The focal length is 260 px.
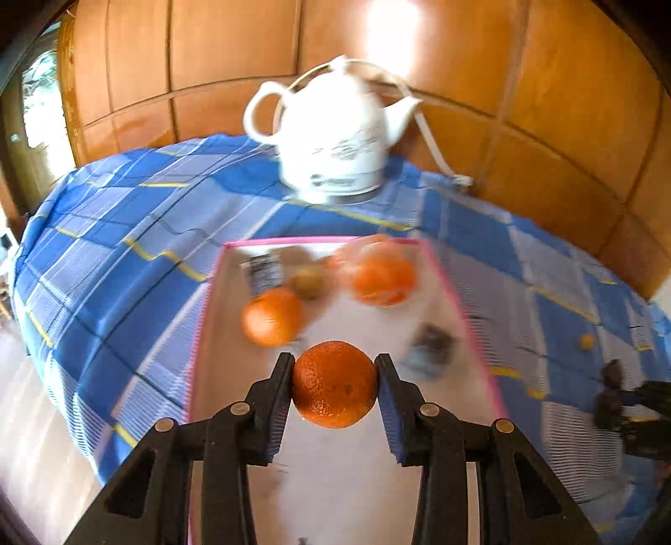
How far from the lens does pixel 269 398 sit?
0.08 m

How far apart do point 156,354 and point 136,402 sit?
1.74 inches

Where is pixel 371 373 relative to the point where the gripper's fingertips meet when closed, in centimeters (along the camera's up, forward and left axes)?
(0.0, -2.6, -1.6)

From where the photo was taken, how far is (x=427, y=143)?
1.315 feet

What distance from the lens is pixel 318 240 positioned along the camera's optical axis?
0.742ft

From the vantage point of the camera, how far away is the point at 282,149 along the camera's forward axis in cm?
30.0

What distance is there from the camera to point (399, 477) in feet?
0.41

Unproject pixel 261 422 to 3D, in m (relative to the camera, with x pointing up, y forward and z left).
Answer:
(-0.041, 0.072, 0.023)

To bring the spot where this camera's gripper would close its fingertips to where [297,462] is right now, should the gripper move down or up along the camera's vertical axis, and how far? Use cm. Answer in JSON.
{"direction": "down", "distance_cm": 6.7}

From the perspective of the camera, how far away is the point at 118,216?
297 mm

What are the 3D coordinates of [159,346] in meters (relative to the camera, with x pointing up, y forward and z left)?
(-0.044, 0.171, 0.141)

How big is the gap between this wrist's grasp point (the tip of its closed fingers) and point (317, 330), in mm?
64

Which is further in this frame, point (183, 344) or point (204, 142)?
point (204, 142)

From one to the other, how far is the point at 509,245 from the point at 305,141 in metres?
0.32

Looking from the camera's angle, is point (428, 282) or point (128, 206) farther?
point (128, 206)

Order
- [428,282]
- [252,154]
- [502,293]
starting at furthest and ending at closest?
1. [252,154]
2. [502,293]
3. [428,282]

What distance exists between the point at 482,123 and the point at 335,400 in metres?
0.50

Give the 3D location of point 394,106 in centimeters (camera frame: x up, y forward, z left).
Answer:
(24.9, 27.4, -8.2)

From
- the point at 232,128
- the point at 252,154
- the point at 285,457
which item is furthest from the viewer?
the point at 232,128

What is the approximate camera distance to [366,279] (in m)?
0.18

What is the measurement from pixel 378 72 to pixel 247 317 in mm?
459

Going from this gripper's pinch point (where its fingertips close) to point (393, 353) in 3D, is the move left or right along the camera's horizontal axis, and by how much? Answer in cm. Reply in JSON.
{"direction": "right", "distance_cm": 4.5}

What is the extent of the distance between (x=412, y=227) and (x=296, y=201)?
15.2 centimetres

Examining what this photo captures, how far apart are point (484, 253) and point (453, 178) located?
0.20 meters

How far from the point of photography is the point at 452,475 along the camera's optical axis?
4.7cm

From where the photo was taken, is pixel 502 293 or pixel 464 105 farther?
pixel 464 105

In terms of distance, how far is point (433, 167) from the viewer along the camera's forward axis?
0.43 metres
